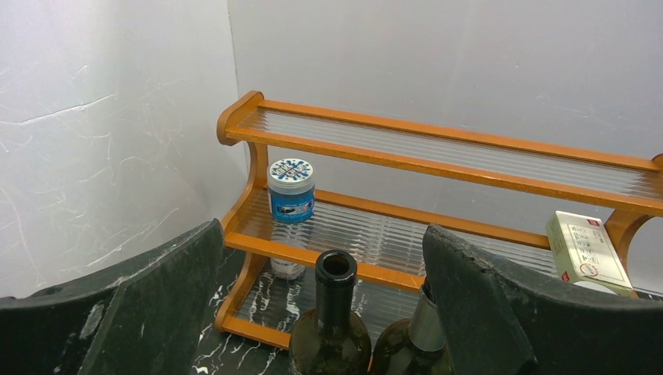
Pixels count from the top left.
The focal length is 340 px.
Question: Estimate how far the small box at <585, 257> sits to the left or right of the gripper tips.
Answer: About 30.4 cm to the right.

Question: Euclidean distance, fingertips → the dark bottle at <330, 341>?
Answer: My estimate: 16.0 cm.

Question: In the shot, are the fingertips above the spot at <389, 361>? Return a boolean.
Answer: True.

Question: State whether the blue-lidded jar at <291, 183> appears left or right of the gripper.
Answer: I'm going with left.

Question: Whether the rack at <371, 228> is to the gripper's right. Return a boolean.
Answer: true

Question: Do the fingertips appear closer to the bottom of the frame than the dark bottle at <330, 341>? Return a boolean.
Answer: False.

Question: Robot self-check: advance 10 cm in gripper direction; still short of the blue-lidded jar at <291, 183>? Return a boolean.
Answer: true

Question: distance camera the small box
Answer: That's 38.6 cm.

